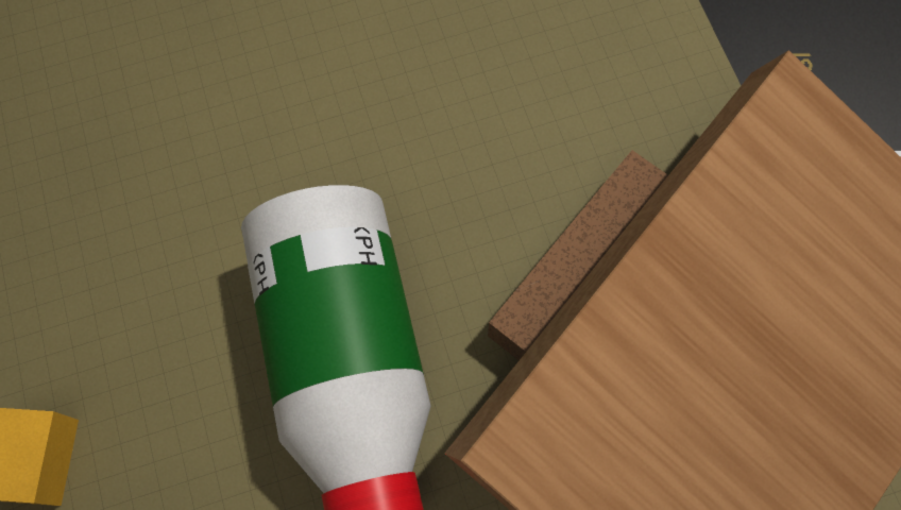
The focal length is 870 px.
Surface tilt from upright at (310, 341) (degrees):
76
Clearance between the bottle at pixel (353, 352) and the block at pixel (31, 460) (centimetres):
7.2
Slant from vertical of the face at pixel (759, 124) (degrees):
73
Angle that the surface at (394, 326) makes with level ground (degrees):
52
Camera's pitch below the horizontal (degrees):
71
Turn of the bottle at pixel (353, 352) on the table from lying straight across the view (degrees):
76
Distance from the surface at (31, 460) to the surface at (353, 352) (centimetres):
11.5
